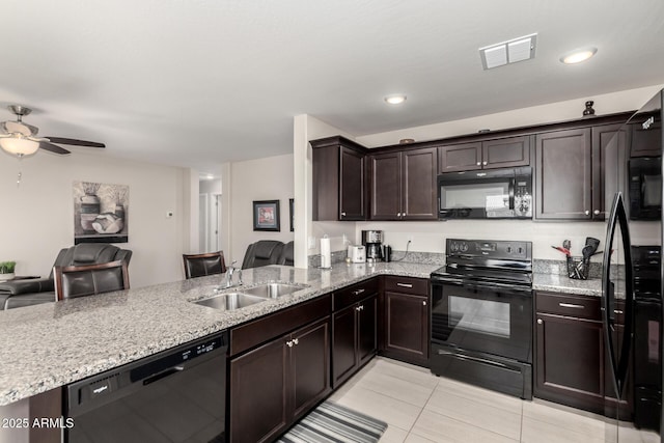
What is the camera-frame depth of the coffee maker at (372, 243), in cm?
365.6
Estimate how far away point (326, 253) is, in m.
3.11
